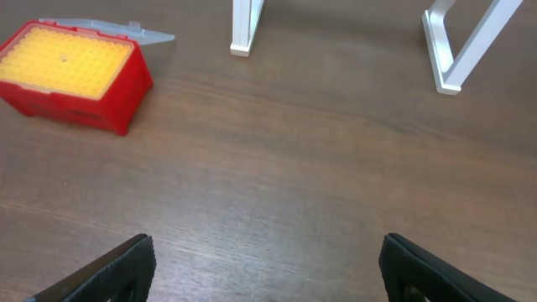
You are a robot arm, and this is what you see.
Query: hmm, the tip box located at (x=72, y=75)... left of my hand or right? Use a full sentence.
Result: To center on the tip box located at (x=72, y=75), the arm must translate left.
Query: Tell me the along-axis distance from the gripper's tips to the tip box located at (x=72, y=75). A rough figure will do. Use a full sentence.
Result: The fingertips would come level with the tip box located at (x=72, y=75) after a forward move of 19 centimeters.
